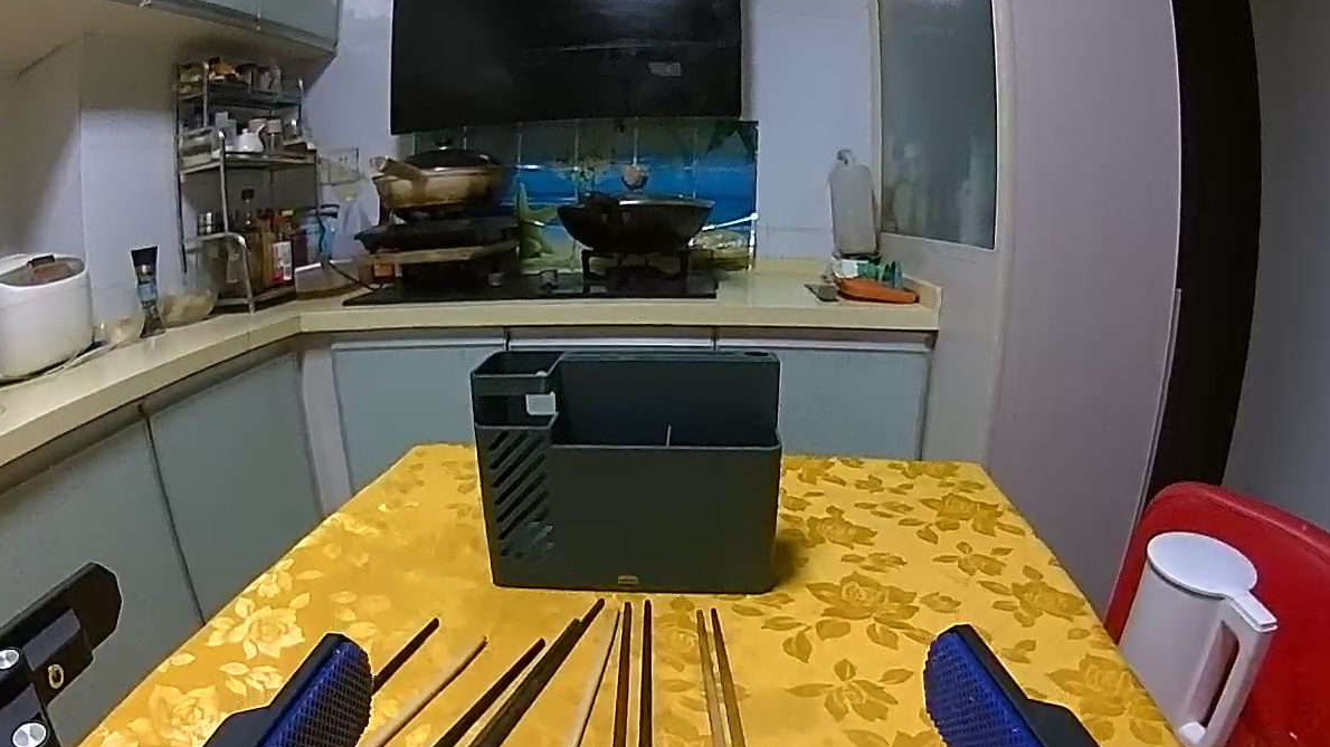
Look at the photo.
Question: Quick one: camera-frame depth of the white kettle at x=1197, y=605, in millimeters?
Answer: 479mm

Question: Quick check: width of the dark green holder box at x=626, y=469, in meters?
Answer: 0.205m

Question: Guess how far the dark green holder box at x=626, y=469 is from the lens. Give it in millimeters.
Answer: 459mm

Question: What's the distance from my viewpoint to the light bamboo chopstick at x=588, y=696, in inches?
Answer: 14.9in

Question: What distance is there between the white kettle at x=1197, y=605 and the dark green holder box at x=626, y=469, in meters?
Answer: 0.545m

